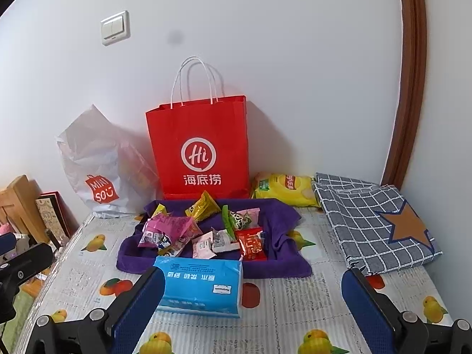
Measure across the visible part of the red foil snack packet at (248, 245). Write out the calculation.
Real span ≈ 4.4 cm
Endpoints: (240, 247), (262, 243)
Span in the image = sqrt((262 - 240)^2 + (247 - 243)^2) = 22 px
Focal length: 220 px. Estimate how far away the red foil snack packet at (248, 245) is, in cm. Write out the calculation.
Depth = focal length * real span / span in the image = 220 * 4.4 / 22 = 44.0 cm
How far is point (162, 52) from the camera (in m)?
0.415
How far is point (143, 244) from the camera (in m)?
0.410
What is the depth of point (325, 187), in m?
0.550
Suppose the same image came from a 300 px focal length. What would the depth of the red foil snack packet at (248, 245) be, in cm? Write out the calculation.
Depth = focal length * real span / span in the image = 300 * 4.4 / 22 = 60.0 cm
